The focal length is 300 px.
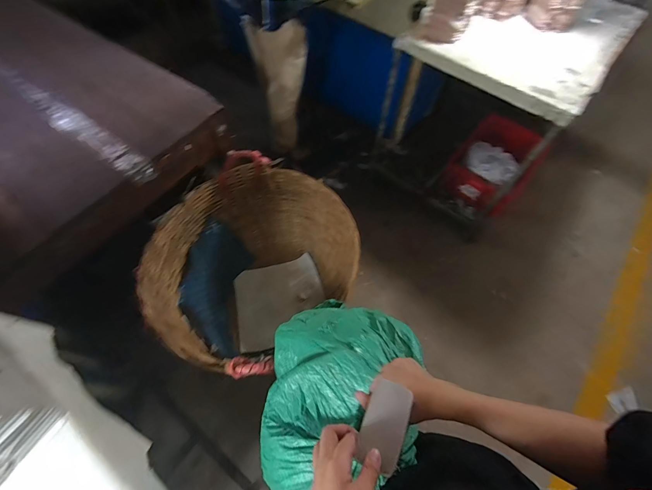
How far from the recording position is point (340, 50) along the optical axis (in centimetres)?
174.9

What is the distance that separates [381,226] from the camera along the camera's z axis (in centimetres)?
161.1

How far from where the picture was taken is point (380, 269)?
5.172ft

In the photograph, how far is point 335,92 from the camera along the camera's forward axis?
1939 mm

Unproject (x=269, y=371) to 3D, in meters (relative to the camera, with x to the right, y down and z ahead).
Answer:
(-0.145, 0.323, 0.773)

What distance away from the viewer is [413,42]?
1260 millimetres

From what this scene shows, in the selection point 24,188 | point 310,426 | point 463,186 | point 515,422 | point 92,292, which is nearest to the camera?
point 515,422

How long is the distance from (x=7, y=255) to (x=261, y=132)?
4.962 ft

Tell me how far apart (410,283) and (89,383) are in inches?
54.80

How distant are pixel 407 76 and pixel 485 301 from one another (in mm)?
1302

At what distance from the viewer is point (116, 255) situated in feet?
4.03

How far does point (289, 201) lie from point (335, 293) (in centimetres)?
50.7

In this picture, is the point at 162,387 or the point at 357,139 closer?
the point at 162,387

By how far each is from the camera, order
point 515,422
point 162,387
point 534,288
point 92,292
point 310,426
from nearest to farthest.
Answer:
point 515,422 < point 310,426 < point 92,292 < point 162,387 < point 534,288

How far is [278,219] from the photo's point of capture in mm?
1480

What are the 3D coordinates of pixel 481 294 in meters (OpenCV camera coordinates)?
(0.817, 0.258, 1.588)

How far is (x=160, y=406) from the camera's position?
3.976ft

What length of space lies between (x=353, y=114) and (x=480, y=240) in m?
1.13

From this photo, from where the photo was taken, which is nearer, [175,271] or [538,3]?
[175,271]

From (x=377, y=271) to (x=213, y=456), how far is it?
1066mm

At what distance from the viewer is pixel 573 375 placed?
1466mm

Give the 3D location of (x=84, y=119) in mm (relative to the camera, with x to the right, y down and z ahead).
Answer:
(-844, -437, 1052)

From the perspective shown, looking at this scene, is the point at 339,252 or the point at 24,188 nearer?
the point at 24,188
